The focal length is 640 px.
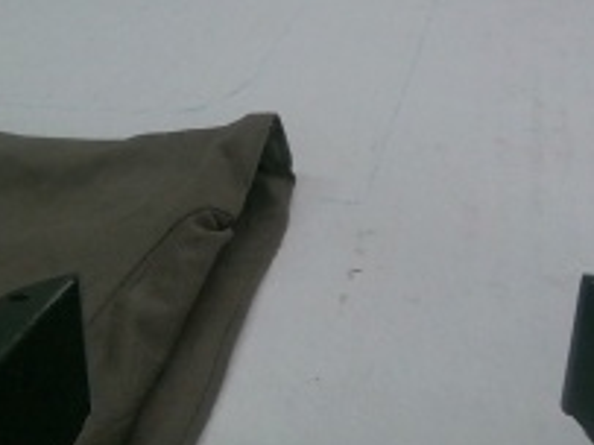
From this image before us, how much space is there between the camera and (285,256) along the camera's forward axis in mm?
209

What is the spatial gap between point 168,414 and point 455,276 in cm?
9.3

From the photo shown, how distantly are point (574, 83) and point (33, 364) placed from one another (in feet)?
0.814

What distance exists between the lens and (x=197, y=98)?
29.8 cm

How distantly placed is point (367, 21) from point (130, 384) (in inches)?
9.36

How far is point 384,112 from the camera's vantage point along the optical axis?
10.54 inches

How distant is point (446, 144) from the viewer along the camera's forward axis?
0.803 ft

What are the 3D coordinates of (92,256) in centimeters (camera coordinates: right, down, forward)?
(-7.0, 1.1, 21.3)

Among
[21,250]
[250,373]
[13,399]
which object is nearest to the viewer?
[13,399]

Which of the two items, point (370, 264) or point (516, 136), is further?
point (516, 136)

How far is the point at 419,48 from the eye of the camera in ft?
1.004

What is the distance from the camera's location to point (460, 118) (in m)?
0.257

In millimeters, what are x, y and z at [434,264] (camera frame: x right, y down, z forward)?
(42, 13, 198)

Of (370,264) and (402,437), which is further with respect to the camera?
(370,264)

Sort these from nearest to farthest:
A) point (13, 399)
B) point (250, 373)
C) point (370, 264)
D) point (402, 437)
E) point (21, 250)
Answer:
1. point (13, 399)
2. point (402, 437)
3. point (250, 373)
4. point (370, 264)
5. point (21, 250)

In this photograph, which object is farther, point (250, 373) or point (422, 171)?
point (422, 171)

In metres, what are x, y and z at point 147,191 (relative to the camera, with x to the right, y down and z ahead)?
(-0.055, -0.011, 0.233)

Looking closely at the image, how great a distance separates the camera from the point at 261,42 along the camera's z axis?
1.098 ft

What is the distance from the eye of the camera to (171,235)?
0.650 ft

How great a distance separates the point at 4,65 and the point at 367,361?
0.290 meters

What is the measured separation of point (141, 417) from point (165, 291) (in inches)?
1.48

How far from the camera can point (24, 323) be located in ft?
0.256

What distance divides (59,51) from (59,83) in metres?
0.043
